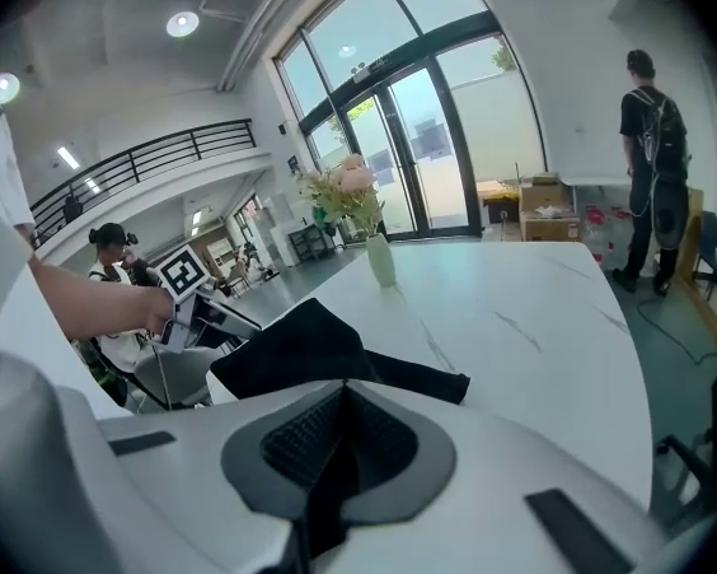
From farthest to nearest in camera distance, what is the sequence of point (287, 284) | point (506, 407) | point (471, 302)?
point (287, 284), point (471, 302), point (506, 407)

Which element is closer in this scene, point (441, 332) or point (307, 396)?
point (307, 396)

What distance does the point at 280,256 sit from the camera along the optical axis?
4290mm

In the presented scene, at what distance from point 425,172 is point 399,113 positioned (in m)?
0.93

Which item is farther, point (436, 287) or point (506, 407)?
point (436, 287)

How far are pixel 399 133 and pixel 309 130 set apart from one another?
72.18 inches

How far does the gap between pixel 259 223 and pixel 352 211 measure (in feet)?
15.53

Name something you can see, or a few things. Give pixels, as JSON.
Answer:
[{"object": "black fabric", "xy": [295, 357]}]

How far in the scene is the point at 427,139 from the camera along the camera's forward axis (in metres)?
2.17

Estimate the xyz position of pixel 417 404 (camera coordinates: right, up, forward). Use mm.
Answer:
(27, -53, 77)

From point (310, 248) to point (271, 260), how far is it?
1099 millimetres

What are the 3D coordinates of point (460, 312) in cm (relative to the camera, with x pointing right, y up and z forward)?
(17.4, -4.3, 30.5)

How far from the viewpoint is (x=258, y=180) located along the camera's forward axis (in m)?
4.16

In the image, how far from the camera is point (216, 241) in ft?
15.56

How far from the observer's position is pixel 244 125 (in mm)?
3191

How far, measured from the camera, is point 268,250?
13.907ft

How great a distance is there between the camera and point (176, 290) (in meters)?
0.20

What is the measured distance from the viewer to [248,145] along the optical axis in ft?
11.12
